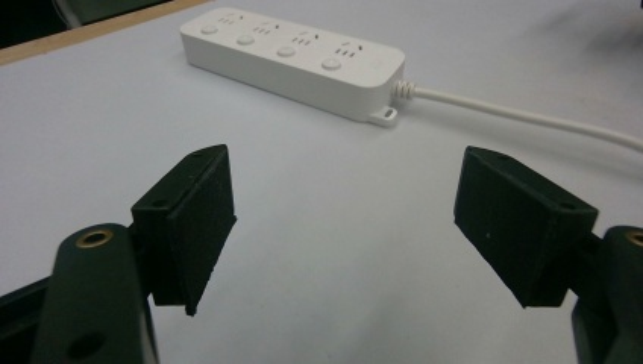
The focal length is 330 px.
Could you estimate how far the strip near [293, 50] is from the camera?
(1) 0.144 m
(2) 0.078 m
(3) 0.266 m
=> (3) 0.266 m
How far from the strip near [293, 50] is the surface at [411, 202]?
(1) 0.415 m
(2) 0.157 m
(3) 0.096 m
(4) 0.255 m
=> (2) 0.157 m
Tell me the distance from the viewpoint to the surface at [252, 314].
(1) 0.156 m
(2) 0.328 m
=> (1) 0.156 m
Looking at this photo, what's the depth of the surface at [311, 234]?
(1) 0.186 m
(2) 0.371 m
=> (1) 0.186 m
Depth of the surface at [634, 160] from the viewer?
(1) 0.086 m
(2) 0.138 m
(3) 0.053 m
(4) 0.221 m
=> (4) 0.221 m
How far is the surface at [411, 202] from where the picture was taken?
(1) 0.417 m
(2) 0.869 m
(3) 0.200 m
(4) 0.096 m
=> (3) 0.200 m
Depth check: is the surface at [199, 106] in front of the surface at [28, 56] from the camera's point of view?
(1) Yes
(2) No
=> (1) Yes
